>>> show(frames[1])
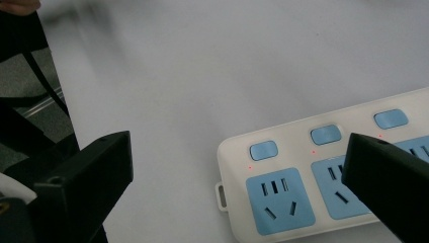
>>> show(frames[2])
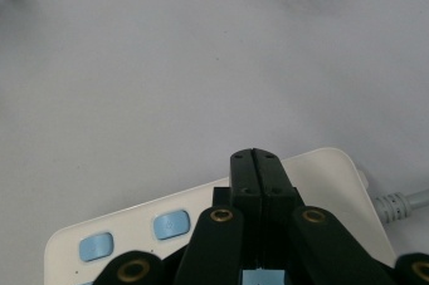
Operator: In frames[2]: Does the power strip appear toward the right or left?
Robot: left
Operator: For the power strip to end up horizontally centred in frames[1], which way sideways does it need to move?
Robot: left
